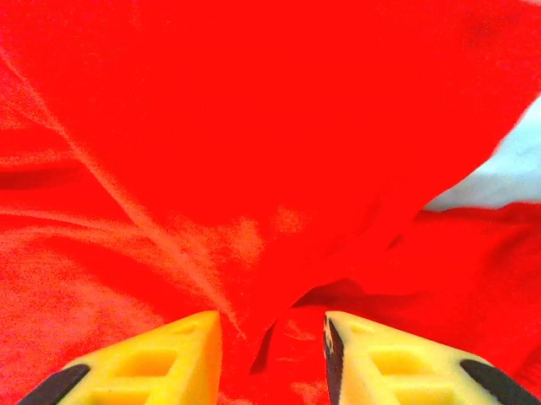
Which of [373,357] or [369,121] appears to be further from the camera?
[369,121]

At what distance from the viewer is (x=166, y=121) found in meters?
0.13

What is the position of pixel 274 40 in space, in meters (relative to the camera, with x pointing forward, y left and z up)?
(0.117, -0.003, 0.058)

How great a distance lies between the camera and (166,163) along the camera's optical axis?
138 mm

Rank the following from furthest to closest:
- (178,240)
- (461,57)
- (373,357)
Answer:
(178,240)
(461,57)
(373,357)

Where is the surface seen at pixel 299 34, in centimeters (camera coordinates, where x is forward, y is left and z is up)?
(11.5, -1.2, 5.9)

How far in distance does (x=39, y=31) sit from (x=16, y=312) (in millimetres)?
145

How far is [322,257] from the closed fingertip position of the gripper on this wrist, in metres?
0.05

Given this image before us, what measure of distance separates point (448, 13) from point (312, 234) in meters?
0.09

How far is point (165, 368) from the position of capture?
7.3 cm

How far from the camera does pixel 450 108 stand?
11.4cm

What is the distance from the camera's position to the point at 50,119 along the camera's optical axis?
138 mm

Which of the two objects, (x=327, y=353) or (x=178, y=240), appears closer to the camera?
(x=327, y=353)

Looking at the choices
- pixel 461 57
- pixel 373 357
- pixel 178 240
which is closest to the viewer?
pixel 373 357

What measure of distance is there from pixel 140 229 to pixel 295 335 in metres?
0.09

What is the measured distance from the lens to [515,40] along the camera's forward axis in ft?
0.34

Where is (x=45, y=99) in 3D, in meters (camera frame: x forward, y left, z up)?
(0.135, 0.091, 0.043)

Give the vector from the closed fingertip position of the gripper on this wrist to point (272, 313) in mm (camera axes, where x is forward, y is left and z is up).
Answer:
(51, -1, -13)

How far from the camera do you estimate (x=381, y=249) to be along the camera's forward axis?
13.1cm

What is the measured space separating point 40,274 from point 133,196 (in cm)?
7.5

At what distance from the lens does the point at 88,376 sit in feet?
0.20

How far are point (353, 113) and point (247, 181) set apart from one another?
0.05m

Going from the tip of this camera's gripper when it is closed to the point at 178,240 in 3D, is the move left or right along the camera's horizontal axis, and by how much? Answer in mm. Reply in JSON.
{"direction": "left", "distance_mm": 39}

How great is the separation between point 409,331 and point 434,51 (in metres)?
0.11

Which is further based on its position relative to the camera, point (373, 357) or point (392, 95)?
point (392, 95)

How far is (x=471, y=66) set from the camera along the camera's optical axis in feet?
0.36

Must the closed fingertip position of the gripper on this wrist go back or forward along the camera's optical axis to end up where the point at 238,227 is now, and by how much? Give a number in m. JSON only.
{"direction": "forward", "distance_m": 0.045}
